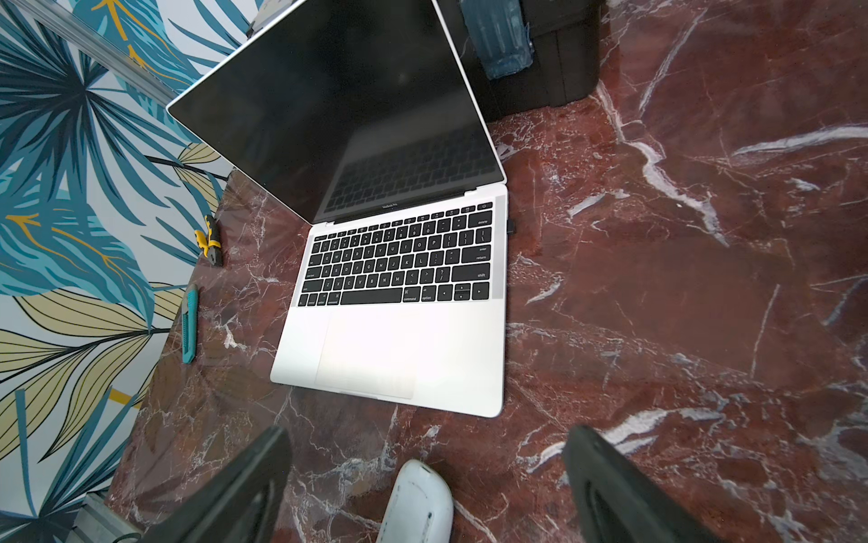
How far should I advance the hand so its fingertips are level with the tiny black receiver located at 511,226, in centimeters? 22.8 cm
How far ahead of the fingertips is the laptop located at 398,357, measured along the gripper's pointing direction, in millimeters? 177 mm
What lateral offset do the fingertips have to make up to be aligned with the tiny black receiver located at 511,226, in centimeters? 8.2 cm to the right
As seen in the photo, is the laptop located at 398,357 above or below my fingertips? above
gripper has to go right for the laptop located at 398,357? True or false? false
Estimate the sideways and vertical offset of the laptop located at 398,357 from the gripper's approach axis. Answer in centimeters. 3.0 cm to the left and 12.8 cm down
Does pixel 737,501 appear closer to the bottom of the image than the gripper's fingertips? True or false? true
